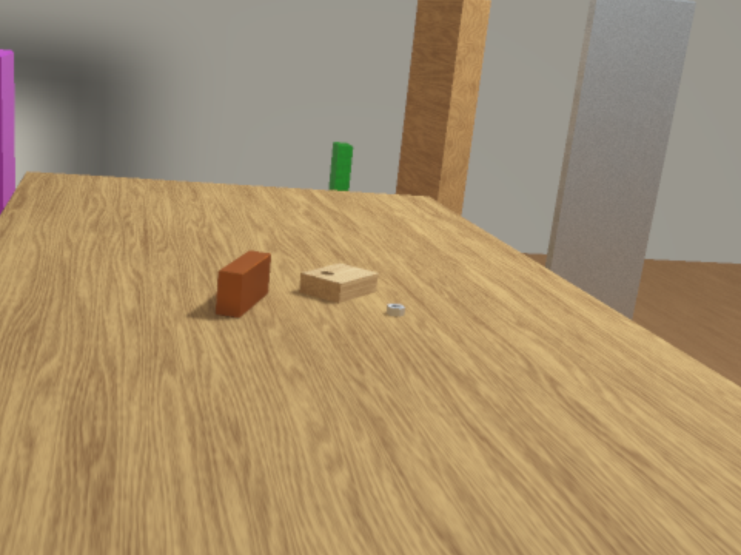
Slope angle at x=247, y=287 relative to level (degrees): 90
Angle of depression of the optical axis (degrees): 14
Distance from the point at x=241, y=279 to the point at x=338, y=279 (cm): 13.5
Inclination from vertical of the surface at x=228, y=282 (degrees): 0
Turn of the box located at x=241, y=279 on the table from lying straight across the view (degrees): 80
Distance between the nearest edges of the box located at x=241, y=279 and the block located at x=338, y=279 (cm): 3.6
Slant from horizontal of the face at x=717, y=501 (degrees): 0
